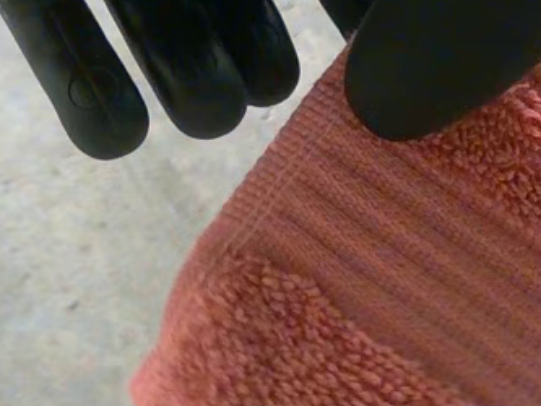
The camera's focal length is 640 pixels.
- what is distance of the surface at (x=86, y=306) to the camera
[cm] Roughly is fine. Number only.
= 69
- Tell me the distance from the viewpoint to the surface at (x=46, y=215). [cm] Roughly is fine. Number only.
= 71
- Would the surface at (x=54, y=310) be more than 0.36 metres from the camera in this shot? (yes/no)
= Yes
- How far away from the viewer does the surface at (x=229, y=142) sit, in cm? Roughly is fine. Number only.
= 78
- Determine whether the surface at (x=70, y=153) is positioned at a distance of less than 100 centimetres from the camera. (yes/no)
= Yes
